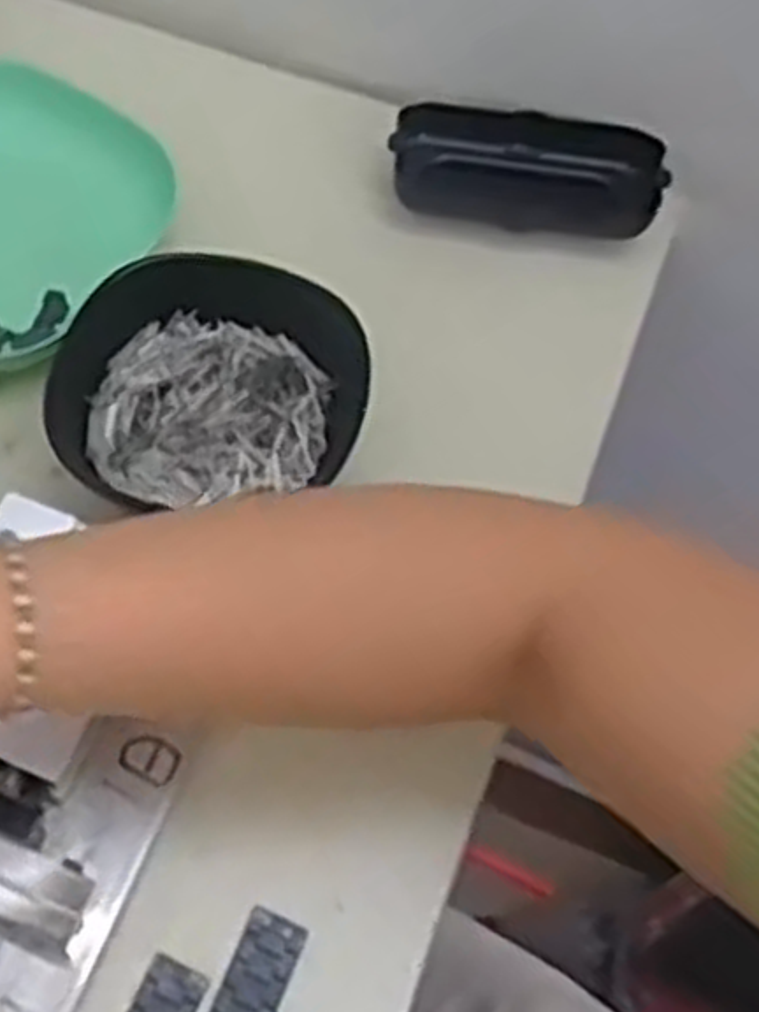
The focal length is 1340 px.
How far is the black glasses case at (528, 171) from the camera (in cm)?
56.1
